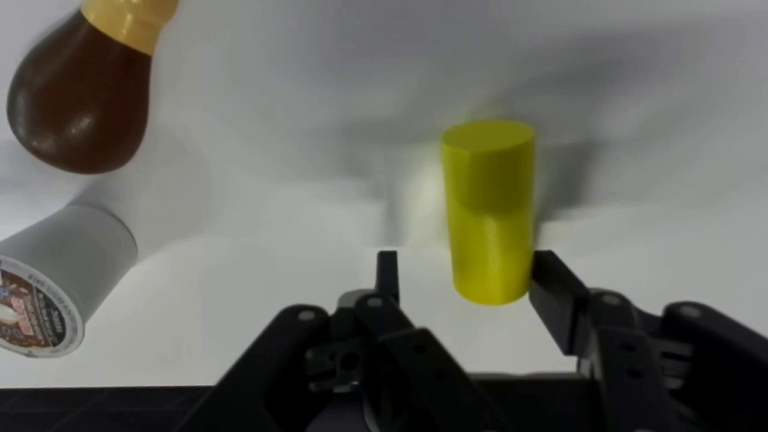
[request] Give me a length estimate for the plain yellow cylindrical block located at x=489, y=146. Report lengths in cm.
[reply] 6.5 cm.
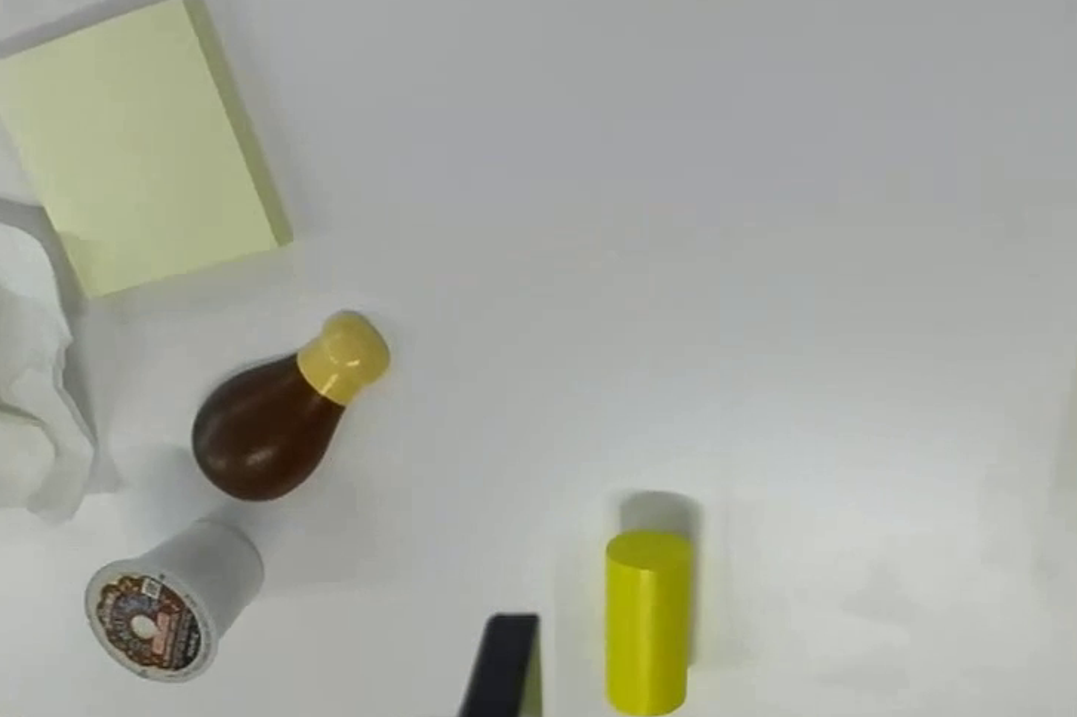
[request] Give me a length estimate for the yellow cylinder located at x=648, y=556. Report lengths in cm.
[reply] 6.6 cm.
